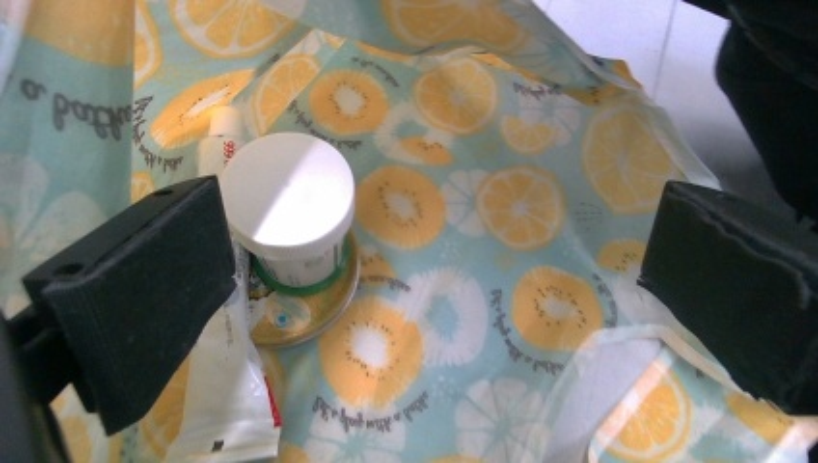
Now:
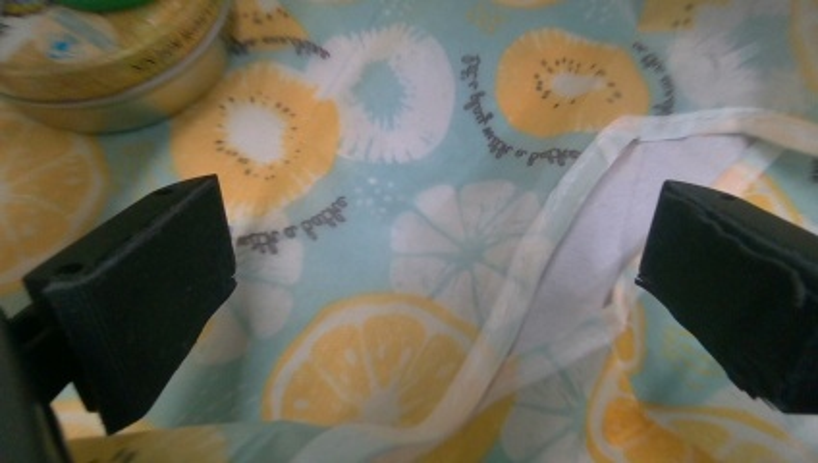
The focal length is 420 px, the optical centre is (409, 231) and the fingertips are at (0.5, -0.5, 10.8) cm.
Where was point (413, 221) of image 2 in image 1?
[467, 406]
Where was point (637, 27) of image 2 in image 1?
[594, 264]
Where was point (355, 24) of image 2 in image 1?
[424, 264]
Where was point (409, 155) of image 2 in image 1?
[462, 360]
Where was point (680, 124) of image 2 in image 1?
[621, 332]
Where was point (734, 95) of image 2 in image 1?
[651, 317]
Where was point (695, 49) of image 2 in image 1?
[629, 285]
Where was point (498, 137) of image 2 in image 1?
[514, 346]
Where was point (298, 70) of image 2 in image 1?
[392, 301]
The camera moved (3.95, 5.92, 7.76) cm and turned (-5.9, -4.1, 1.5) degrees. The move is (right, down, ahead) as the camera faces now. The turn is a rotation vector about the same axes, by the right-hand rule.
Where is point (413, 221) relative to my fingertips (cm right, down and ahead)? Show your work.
Same point in image 1: (467, 406)
Lens distortion: small
Without the rotation = (467, 406) rotated by (5.9, 4.1, -1.5) degrees = (499, 357)
Disparity in y = 357 − 221 = 136 px
Pixels from centre = 357 − 231 = 126 px
Depth = (focal length × move down − pixels from centre × move ahead) ÷ disparity = (420 × 5.92 − 126 × 7.76) ÷ 136 = (2486.4 − 977.76) ÷ 136 = 1508.64 ÷ 136 = 11.1 cm
Right of the camera = (x − centre x) × depth ÷ focal length = (413 − 409) × 11.1 ÷ 420 = 0.1 cm
Down from the camera = (y − centre y) × depth ÷ focal length = (221 − 231) × 11.1 ÷ 420 = -0.3 cm
From the fingertips = (right, down, depth) − fingertips = (0.1, -0.3, 11.1) − (0.5, -0.5, 10.8) = (-0.4, 0.2, 0.3) cm
Would the fingertips close on that exact spot? yes
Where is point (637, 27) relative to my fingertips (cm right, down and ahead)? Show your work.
Same point in image 1: (594, 264)
Lens distortion: small
Without the rotation = (594, 264) rotated by (5.9, 4.1, -1.5) degrees = (631, 216)
Disparity in y = 216 − 27 = 189 px
Pixels from centre = 216 − 231 = -15 px
Depth = (focal length × move down − pixels from centre × move ahead) ÷ disparity = (420 × 5.92 − (-15) × 7.76) ÷ 189 = (2486.4 − (-116.4)) ÷ 189 = 2602.8 ÷ 189 = 13.8 cm
Right of the camera = (x − centre x) × depth ÷ focal length = (637 − 409) × 13.8 ÷ 420 = 7.5 cm
Down from the camera = (y − centre y) × depth ÷ focal length = (27 − 231) × 13.8 ÷ 420 = -6.7 cm
From the fingertips = (right, down, depth) − fingertips = (7.5, -6.7, 13.8) − (0.5, -0.5, 10.8) = (7.0, -6.2, 3.0) cm
Would the fingertips close on that exact spot? no
